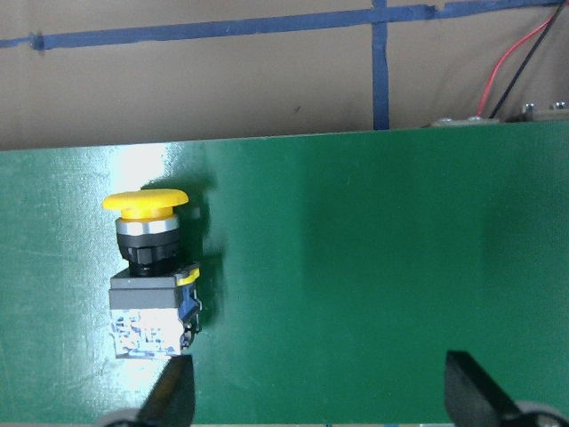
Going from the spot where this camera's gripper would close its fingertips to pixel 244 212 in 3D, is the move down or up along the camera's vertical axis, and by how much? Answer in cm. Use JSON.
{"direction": "up", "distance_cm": 5.8}

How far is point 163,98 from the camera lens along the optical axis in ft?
0.94

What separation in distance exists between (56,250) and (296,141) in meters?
0.14

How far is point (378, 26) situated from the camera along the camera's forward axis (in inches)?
10.73

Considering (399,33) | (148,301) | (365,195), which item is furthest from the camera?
(399,33)

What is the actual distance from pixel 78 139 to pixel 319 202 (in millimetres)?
190

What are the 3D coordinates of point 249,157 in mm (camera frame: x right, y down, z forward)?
(-19, -29, 214)

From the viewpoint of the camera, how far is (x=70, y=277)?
225 millimetres

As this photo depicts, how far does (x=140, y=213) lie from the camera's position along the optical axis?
196 millimetres

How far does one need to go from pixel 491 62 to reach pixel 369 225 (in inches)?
5.88

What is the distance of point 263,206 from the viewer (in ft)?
0.70

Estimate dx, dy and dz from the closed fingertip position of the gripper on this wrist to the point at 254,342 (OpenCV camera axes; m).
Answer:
(-0.028, 0.010, 0.058)

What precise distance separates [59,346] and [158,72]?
18.5 centimetres

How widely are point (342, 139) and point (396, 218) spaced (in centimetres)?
4.9

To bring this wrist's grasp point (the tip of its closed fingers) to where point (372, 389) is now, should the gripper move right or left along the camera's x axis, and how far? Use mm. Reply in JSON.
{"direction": "right", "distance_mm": 33}

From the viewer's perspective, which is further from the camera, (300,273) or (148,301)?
(300,273)

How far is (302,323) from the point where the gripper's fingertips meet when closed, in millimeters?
56

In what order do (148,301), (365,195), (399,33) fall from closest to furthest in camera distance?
(148,301) < (365,195) < (399,33)

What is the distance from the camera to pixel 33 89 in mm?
295

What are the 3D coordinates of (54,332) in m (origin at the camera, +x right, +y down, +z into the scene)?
(-0.127, 0.065, 0.226)

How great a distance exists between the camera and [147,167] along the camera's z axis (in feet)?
0.72

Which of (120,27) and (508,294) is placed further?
(120,27)

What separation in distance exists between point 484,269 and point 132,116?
0.797ft

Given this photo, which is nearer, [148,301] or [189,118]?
[148,301]

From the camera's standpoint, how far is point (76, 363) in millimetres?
226

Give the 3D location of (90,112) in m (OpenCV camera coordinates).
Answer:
(-0.139, -0.071, 0.292)

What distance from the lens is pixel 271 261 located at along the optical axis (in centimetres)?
21.6
